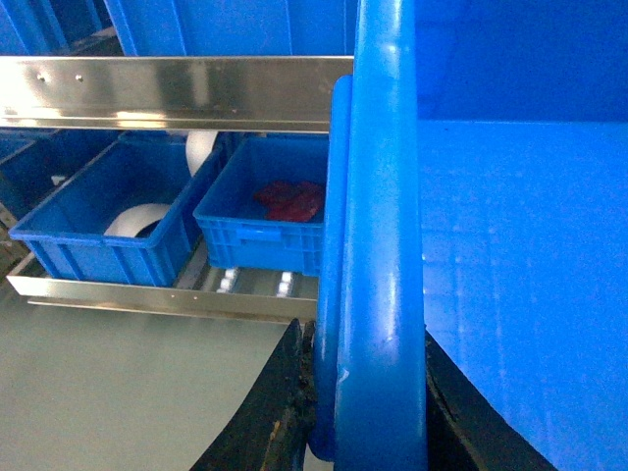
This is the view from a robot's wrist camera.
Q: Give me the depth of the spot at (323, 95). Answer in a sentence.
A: The range from the camera to the spot at (323, 95) is 46.1 cm.
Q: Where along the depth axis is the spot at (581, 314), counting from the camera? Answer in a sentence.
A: Looking through the camera, the spot at (581, 314) is about 23.7 cm away.
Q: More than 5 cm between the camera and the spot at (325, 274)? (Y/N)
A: Y
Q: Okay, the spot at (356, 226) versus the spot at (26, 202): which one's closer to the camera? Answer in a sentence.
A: The nearer to the camera, of the spot at (356, 226) and the spot at (26, 202), is the spot at (356, 226).
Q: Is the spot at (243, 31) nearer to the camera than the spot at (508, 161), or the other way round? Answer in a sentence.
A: Checking the spot at (508, 161) against the spot at (243, 31), the one with less depth is the spot at (508, 161).
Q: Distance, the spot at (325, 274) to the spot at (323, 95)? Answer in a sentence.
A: The direct distance between the spot at (325, 274) and the spot at (323, 95) works out to 41.5 cm.
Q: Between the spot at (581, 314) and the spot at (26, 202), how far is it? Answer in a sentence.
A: The direct distance between the spot at (26, 202) and the spot at (581, 314) works out to 141.2 cm.
